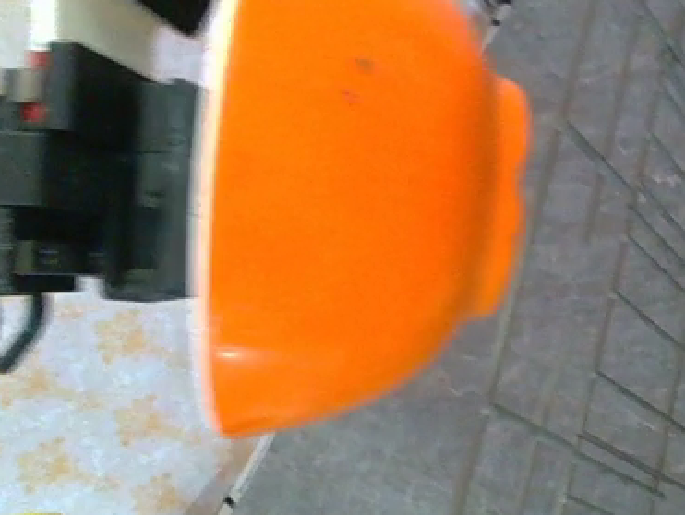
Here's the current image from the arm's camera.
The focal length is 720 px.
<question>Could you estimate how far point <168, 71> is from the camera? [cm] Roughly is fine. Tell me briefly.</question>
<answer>Point <168, 71> sits 70 cm from the camera.</answer>
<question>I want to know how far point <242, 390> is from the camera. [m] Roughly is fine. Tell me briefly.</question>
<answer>Along the camera's viewing axis, point <242, 390> is 0.13 m out.</answer>
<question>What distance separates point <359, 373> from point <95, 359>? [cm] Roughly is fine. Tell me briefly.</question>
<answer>Point <95, 359> lies at a distance from point <359, 373> of about 64 cm.</answer>
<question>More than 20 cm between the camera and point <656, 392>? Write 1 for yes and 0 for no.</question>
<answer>1</answer>
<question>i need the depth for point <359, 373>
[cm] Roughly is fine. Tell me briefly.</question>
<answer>In this image, the depth of point <359, 373> is roughly 13 cm.</answer>
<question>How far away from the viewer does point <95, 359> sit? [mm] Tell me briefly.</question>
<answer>The camera is separated from point <95, 359> by 721 mm.</answer>
